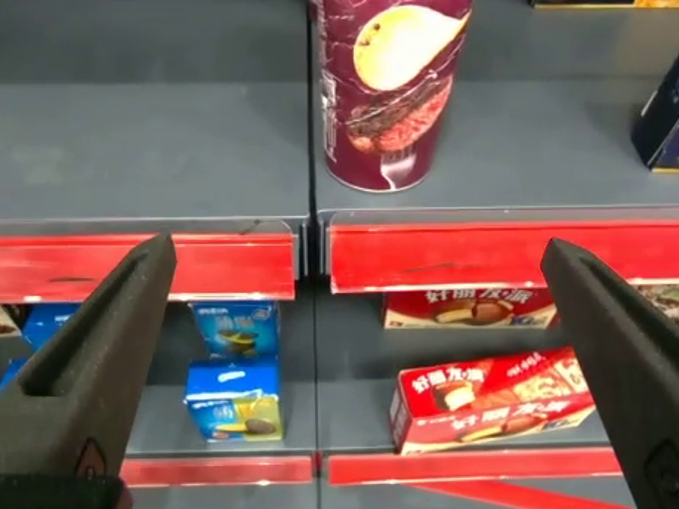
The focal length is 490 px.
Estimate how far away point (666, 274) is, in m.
0.277
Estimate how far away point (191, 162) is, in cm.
30.0
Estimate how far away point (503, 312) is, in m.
0.639
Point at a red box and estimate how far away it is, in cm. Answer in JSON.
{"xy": [466, 404], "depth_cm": 49.8}
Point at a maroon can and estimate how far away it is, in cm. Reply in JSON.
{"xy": [391, 39], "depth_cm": 21.3}
